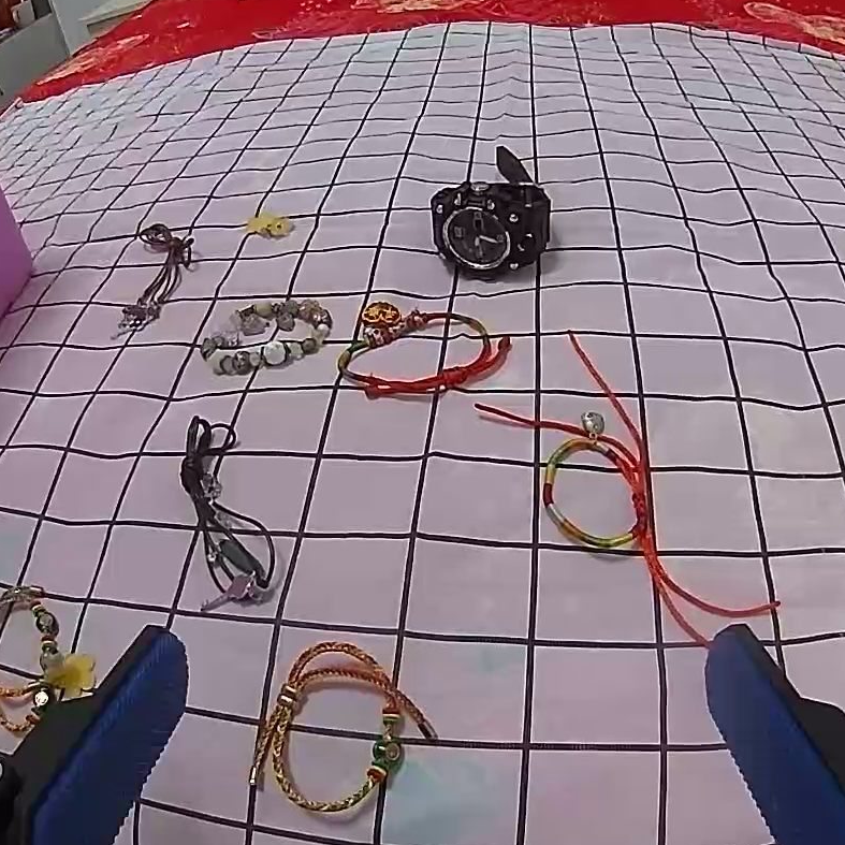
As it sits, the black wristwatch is 42 mm tall.
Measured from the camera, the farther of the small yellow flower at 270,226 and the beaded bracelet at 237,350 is the small yellow flower.
